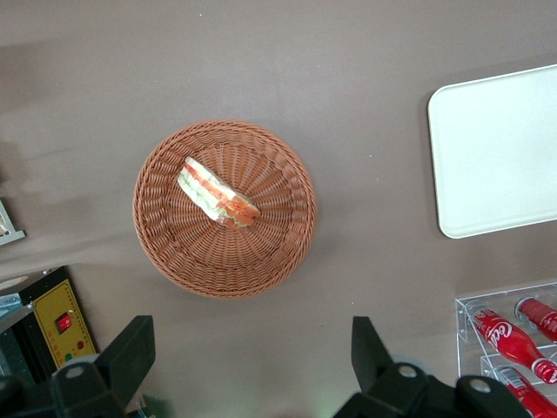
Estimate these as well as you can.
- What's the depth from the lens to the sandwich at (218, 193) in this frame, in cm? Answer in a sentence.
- The camera sees the sandwich at (218, 193) at a depth of 47.3 cm.
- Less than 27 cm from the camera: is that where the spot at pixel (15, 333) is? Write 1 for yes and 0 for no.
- 0
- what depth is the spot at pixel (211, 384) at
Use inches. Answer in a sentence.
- From where the picture was taken, the spot at pixel (211, 384) is about 26.2 in away.
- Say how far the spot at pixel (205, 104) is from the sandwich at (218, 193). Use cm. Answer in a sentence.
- From the spot at pixel (205, 104) to the sandwich at (218, 193) it is 17.9 cm.
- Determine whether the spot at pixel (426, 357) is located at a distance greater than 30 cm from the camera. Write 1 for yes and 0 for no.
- 1
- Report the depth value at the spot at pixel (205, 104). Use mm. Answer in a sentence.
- In this image, the depth of the spot at pixel (205, 104) is roughly 559 mm.
